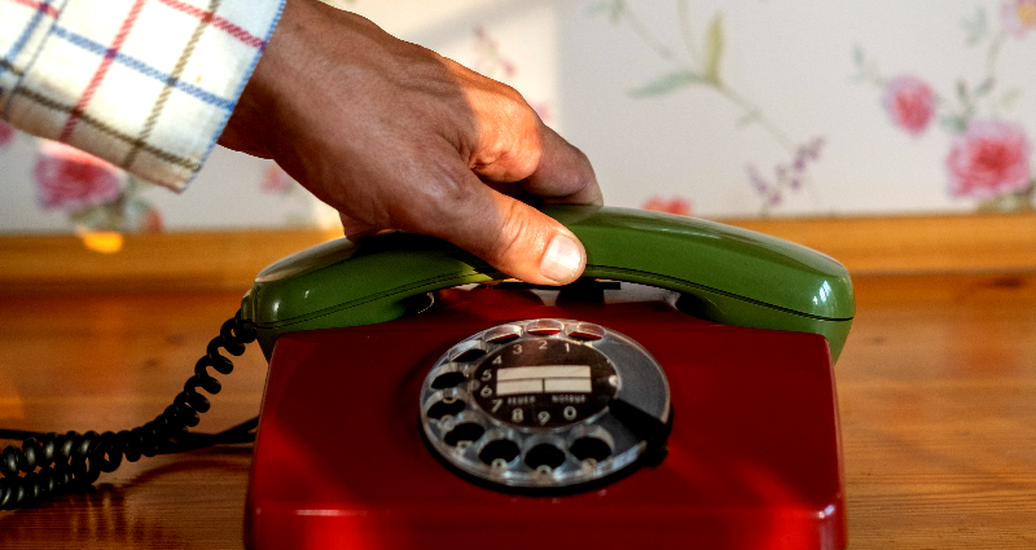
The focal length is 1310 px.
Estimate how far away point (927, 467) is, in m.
0.481
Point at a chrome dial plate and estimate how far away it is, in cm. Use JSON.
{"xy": [540, 401], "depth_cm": 40.8}
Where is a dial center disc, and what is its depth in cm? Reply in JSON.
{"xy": [544, 383], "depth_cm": 41.4}
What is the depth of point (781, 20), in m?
0.677
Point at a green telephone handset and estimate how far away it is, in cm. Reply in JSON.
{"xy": [610, 253], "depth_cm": 47.0}
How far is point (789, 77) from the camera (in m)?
0.689
